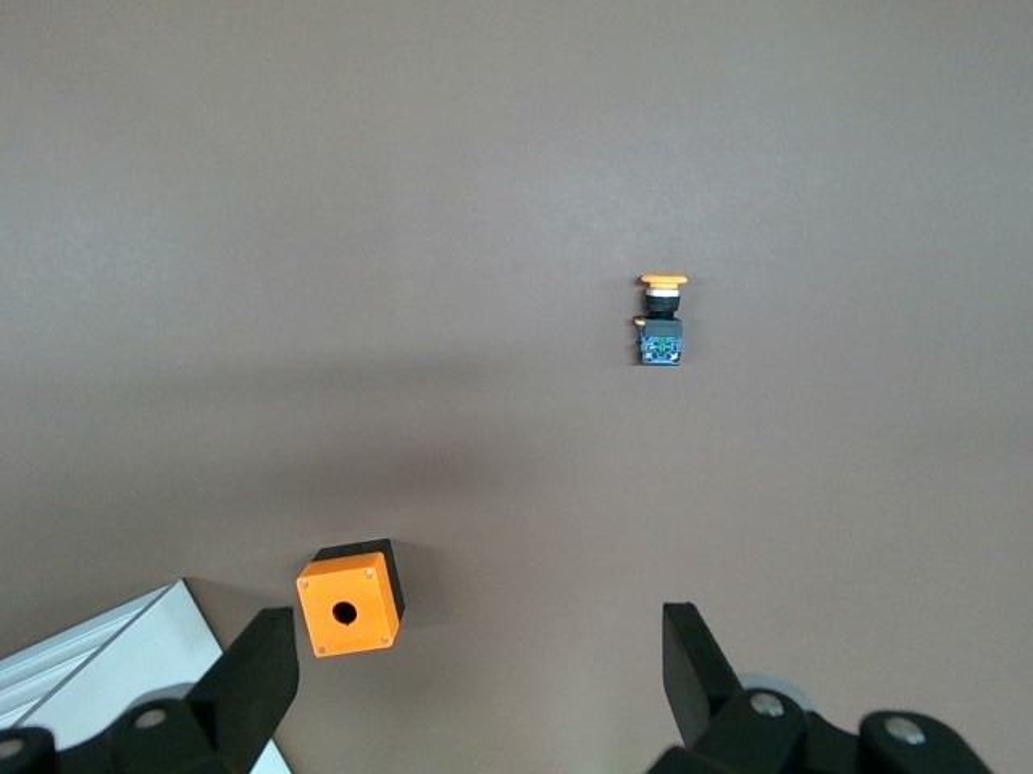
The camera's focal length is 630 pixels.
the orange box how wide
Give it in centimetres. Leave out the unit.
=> 8.6
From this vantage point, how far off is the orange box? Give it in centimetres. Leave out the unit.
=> 54.6
